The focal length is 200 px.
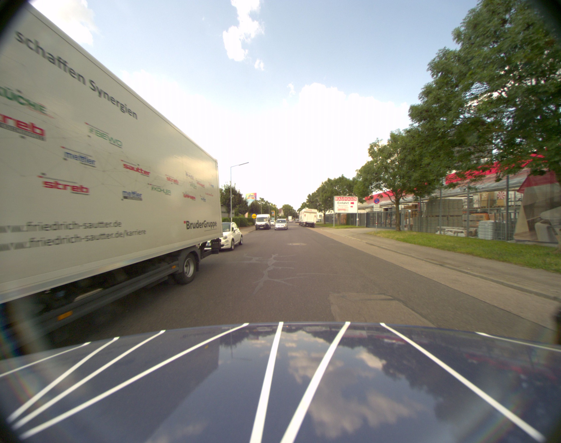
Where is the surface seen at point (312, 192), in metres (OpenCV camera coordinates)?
(8.44, -8.49, 54.19)

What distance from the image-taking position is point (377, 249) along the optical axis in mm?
11261

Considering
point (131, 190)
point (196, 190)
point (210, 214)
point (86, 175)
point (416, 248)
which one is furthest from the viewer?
point (416, 248)

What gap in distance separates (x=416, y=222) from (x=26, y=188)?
24.7 metres

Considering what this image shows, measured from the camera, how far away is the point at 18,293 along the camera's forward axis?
1.72 m

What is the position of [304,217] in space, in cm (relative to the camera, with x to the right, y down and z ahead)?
(459, -115, 3902)

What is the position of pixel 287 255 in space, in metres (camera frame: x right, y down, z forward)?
(0.28, 1.40, 8.70)

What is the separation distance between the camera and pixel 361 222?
3463 centimetres

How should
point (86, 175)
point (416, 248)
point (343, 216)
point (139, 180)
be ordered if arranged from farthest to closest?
point (343, 216)
point (416, 248)
point (139, 180)
point (86, 175)

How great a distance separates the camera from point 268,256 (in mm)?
8896

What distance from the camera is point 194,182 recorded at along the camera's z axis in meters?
5.19

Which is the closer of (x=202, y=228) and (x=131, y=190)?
(x=131, y=190)

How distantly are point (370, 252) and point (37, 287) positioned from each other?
428 inches

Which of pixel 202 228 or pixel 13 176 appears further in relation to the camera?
pixel 202 228

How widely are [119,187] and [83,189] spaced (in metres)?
0.53

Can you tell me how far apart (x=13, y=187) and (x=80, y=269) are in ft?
3.21

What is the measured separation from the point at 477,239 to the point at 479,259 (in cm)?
719

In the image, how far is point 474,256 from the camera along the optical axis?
8506 mm

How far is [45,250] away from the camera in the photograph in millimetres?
1926

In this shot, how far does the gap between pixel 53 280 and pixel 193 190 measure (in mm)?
3478

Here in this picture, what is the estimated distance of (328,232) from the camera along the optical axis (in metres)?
23.9

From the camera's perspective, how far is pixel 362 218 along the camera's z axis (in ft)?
115

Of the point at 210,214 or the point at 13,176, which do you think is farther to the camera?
the point at 210,214
